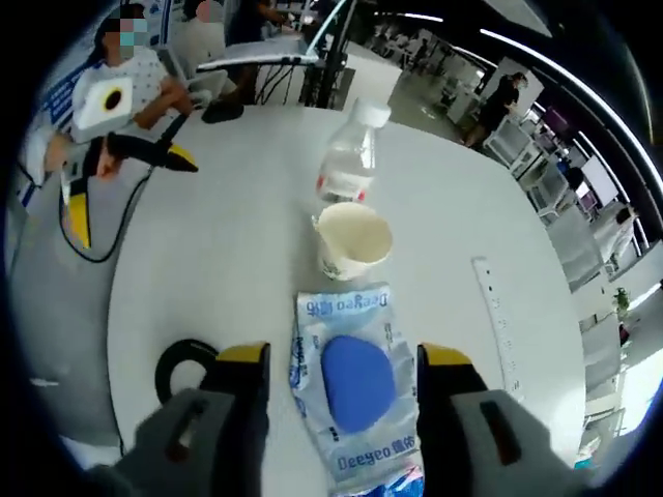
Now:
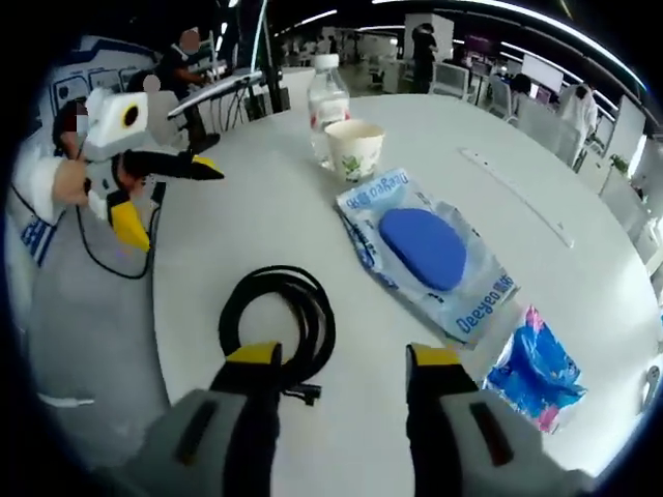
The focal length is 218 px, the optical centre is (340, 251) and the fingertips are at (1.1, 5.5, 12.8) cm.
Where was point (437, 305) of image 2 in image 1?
[330, 441]
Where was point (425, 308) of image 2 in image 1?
[319, 439]
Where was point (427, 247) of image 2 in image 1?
[355, 391]
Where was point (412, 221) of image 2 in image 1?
[360, 356]
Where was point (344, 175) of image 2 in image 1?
[322, 267]
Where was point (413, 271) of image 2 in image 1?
[330, 405]
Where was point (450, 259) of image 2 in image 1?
[370, 406]
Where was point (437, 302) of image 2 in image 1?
[332, 439]
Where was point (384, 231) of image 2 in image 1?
[326, 357]
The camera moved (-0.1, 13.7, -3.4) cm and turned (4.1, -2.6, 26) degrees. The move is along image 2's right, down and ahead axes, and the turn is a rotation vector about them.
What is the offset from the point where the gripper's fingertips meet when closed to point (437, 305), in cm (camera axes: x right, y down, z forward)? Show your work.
Same point in image 1: (330, 441)
Lens distortion: too large to triangulate
Depth ~ 17.3 cm
Right of the camera ~ 8.5 cm
Down from the camera ~ 4.8 cm
From the fingertips = (right, down, depth) - fingertips = (8.5, 4.8, 17.3) - (1.1, 5.5, 12.8) = (7.4, -0.7, 4.5) cm
Between the fingers? no
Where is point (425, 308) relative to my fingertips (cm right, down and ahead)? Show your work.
Same point in image 1: (319, 439)
Lens distortion: too large to triangulate
Depth ~ 17.3 cm
Right of the camera ~ 7.3 cm
Down from the camera ~ 4.9 cm
From the fingertips = (right, down, depth) - fingertips = (7.3, 4.9, 17.3) - (1.1, 5.5, 12.8) = (6.2, -0.6, 4.5) cm
Between the fingers? no
